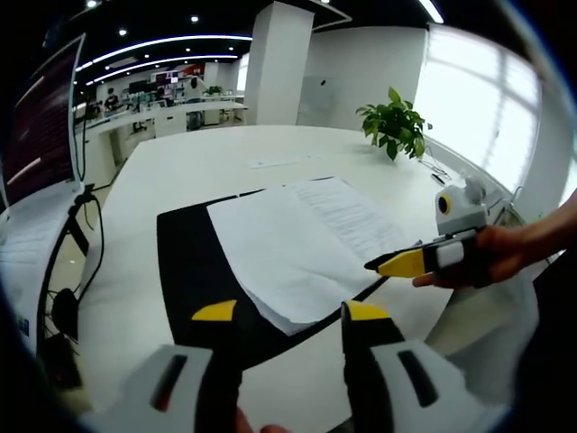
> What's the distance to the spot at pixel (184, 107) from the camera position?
Seen from the camera, the spot at pixel (184, 107) lies at a depth of 195.3 centimetres.
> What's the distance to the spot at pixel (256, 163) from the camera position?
Seen from the camera, the spot at pixel (256, 163) lies at a depth of 56.7 centimetres.
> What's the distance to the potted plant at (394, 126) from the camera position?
Seen from the camera, the potted plant at (394, 126) lies at a depth of 73.6 centimetres.
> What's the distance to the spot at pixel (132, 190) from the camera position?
Seen from the camera, the spot at pixel (132, 190) lies at a depth of 37.9 centimetres.
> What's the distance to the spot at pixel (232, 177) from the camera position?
Seen from the camera, the spot at pixel (232, 177) lies at a depth of 47.9 centimetres.
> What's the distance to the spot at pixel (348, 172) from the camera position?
Seen from the camera, the spot at pixel (348, 172) lies at a depth of 61.3 centimetres.
